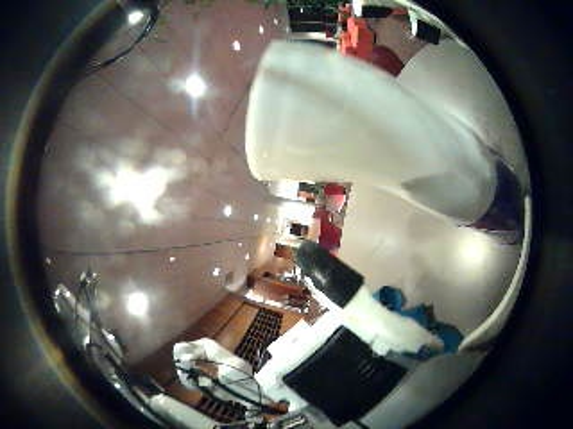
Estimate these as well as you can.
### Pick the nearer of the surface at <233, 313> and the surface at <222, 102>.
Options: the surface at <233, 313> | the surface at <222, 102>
the surface at <222, 102>

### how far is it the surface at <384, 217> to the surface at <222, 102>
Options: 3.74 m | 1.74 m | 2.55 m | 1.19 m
3.74 m

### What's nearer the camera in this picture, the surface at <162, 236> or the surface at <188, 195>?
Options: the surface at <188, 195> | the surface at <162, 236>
the surface at <162, 236>

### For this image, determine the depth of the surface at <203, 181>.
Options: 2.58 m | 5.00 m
2.58 m

